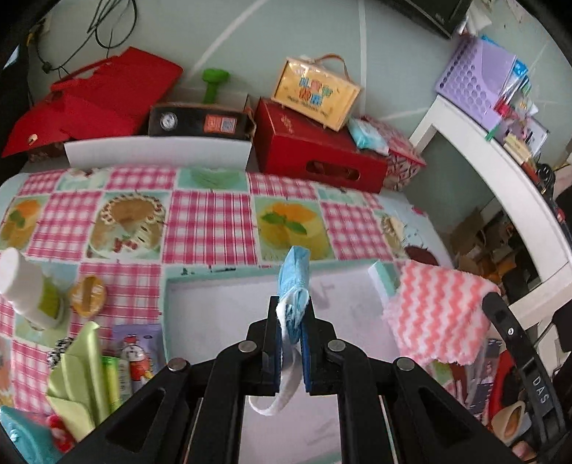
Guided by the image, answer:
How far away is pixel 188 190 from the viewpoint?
31.4 cm

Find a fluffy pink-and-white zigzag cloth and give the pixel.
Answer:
[439,316]

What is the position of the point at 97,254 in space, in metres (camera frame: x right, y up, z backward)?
(-0.241, -0.024, -0.212)

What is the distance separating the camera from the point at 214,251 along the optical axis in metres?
0.273

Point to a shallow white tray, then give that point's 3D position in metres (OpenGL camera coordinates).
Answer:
(200,323), at (-0.091, -0.096, -0.212)

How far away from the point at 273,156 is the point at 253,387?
43.9 cm

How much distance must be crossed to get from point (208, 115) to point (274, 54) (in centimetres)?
33.5

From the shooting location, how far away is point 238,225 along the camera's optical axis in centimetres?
30.9

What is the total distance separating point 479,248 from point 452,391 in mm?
1346

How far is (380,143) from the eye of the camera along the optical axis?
522 mm

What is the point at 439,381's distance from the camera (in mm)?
237

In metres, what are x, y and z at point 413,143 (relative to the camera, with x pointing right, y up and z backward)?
(0.459, 0.326, -0.675)

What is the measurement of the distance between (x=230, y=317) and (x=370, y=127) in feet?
1.936

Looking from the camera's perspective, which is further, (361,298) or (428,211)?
(428,211)

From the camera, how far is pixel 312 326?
0.088 m

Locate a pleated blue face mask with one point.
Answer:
[294, 283]

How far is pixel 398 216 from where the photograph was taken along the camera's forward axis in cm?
45.6

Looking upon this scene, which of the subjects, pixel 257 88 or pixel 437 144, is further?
pixel 437 144

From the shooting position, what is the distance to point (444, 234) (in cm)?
139.7
